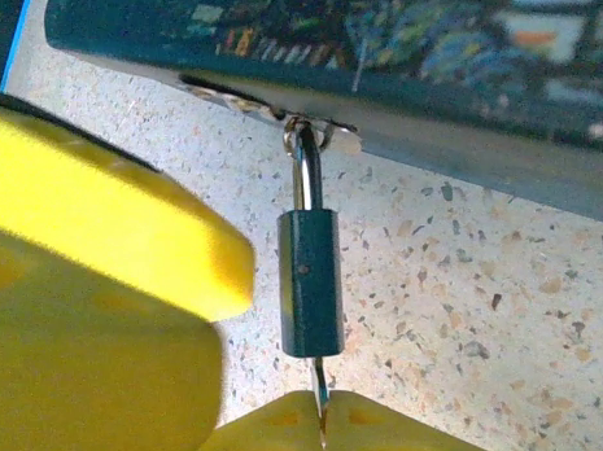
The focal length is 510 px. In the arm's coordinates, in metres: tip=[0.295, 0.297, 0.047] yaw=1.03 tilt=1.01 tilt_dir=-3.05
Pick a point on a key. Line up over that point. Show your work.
Key: at (319, 394)
Where the gripper would land: (432, 410)
Gap right in the picture ≈ 0.004 m
Gap up in the picture ≈ 0.005 m
Picture right, in the arm's axes = (cos(yaw), sin(yaw)) = (cos(1.03), sin(1.03)) = (0.515, 0.857)
Picture up, in the arm's axes = (-sin(yaw), cos(yaw)) = (-0.857, 0.515)
Move = gap right × picture right + gap up × picture up = 0.004 × (0.515, 0.857) + 0.005 × (-0.857, 0.515) = (-0.002, 0.006) m
Goal = tip + move = (0.295, 0.297) + (-0.002, 0.006) = (0.293, 0.303) m
Distance to move = √((-0.002)² + 0.006²) = 0.006 m
Already lined up (within 0.02 m)? 0.006 < 0.02, so yes
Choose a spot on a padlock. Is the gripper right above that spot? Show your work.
Padlock: at (313, 284)
Where the gripper would land: (432, 410)
Gap right in the picture ≈ 0.010 m, ignoring height (the point only appears left of the landing spot because of the viewpoint)
Gap up in the picture ≈ 0.021 m
Picture right, in the arm's axes = (cos(yaw), sin(yaw)) = (cos(1.03), sin(1.03)) = (0.515, 0.857)
Picture up, in the arm's axes = (-sin(yaw), cos(yaw)) = (-0.857, 0.515)
Move = gap right × picture right + gap up × picture up = 0.010 × (0.515, 0.857) + 0.021 × (-0.857, 0.515) = (-0.013, 0.019) m
Goal = tip + move = (0.295, 0.297) + (-0.013, 0.019) = (0.282, 0.316) m
Distance to move = √((-0.013)² + 0.019²) = 0.023 m
Lined up (within 0.02 m)? 0.023 ≥ 0.02, so no
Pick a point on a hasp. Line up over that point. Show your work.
Hasp: at (317, 132)
Where the gripper would land: (432, 410)
Gap right in the picture ≈ 0.013 m, ignoring height (the point only appears left of the landing spot because of the viewpoint)
Gap up in the picture ≈ 0.048 m
Picture right, in the arm's axes = (cos(yaw), sin(yaw)) = (cos(1.03), sin(1.03)) = (0.515, 0.857)
Picture up, in the arm's axes = (-sin(yaw), cos(yaw)) = (-0.857, 0.515)
Move = gap right × picture right + gap up × picture up = 0.013 × (0.515, 0.857) + 0.048 × (-0.857, 0.515) = (-0.034, 0.036) m
Goal = tip + move = (0.295, 0.297) + (-0.034, 0.036) = (0.261, 0.333) m
Distance to move = √((-0.034)² + 0.036²) = 0.050 m
Already lined up (within 0.02 m)? 0.050 ≥ 0.02, so no
